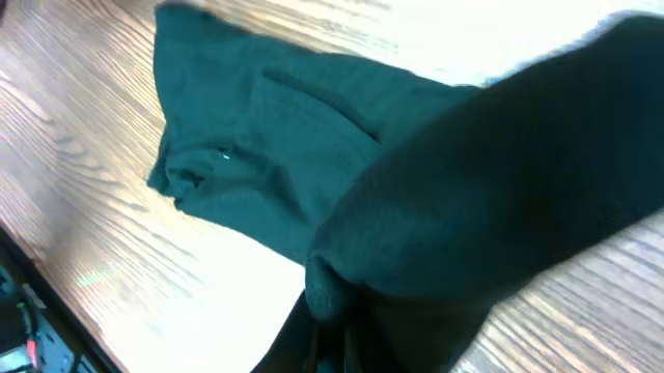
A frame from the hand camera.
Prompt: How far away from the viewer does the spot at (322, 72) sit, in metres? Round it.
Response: It's 0.24 m away.

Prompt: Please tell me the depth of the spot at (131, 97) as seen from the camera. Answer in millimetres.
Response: Its depth is about 337 mm.

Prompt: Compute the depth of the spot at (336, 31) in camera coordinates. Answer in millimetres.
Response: Around 243 mm.

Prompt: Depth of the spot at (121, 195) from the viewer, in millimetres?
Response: Approximately 361 mm.

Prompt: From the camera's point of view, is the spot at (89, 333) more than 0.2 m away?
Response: Yes

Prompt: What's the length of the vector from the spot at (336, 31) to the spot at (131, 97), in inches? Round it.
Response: About 9 in.

